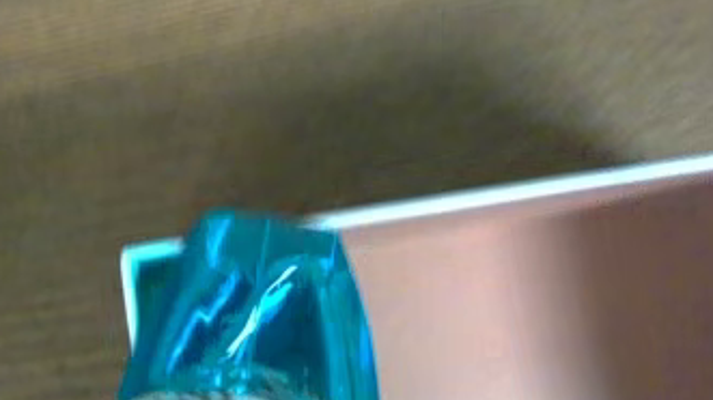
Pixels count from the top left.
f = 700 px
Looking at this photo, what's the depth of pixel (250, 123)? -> Somewhere near 9.4 inches.
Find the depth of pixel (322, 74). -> I'd say 9.7 inches.
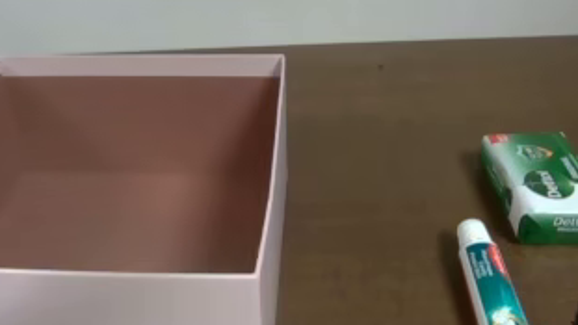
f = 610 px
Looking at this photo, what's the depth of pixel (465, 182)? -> Somewhere near 16.6 inches.
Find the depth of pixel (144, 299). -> I'd say 8.7 inches.
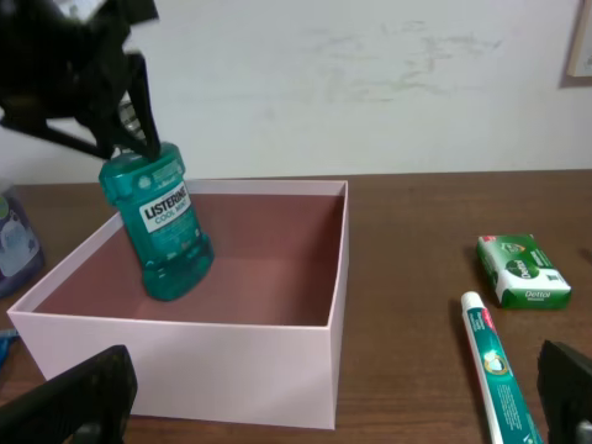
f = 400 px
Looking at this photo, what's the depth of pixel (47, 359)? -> Somewhere near 10.2 inches.
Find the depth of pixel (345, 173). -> I'd say 24.8 inches.
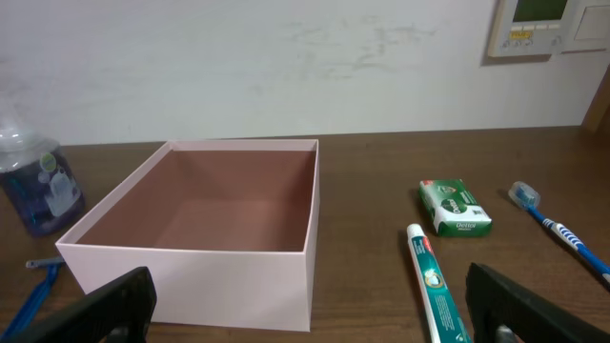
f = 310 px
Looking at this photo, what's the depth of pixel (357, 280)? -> Somewhere near 12.0 inches.
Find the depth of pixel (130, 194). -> I'd say 12.3 inches.
